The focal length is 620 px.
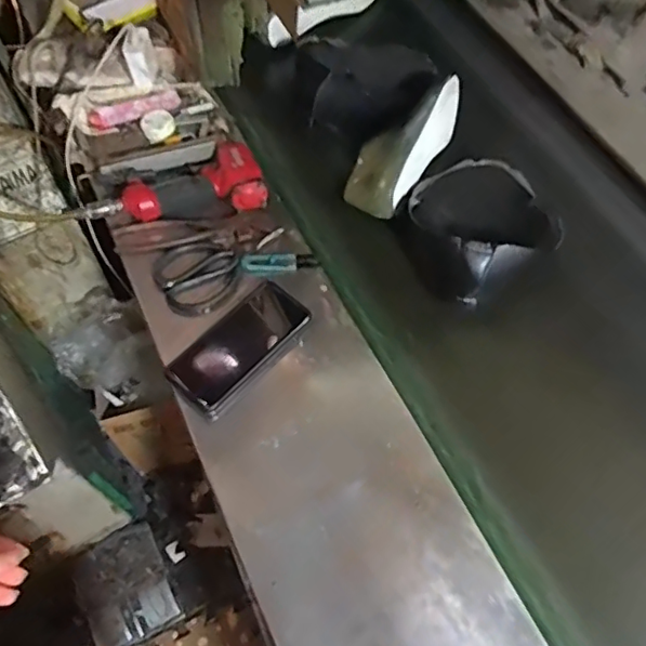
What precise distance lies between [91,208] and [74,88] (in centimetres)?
34.4

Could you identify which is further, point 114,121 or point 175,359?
point 114,121

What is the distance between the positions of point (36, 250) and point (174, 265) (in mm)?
532

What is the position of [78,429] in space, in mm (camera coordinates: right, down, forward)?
(-470, 204, 1184)

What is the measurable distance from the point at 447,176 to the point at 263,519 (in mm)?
562

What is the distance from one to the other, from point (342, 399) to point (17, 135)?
826 millimetres

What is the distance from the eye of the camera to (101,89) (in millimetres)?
963

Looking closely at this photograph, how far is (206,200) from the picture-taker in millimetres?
818

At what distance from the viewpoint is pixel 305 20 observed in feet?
3.321

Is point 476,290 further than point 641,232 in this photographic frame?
No

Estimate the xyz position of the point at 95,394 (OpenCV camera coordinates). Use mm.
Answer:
(-475, 149, 1287)

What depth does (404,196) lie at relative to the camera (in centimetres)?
82.3

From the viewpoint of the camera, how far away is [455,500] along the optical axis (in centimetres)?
63.2

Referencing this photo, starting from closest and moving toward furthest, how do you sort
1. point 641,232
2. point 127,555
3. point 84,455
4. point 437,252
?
1. point 437,252
2. point 641,232
3. point 84,455
4. point 127,555

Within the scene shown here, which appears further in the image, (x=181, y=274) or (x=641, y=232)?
(x=641, y=232)

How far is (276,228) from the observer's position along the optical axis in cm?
79.7

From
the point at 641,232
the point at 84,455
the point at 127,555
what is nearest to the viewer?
the point at 641,232

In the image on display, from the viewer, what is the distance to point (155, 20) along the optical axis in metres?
1.101

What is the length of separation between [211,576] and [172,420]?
38.6 cm

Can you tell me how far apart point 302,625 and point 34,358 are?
762 millimetres

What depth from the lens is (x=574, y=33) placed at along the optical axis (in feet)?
3.317

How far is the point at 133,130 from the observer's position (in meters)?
0.922

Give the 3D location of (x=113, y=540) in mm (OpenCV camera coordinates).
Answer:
(-471, 488, 1384)
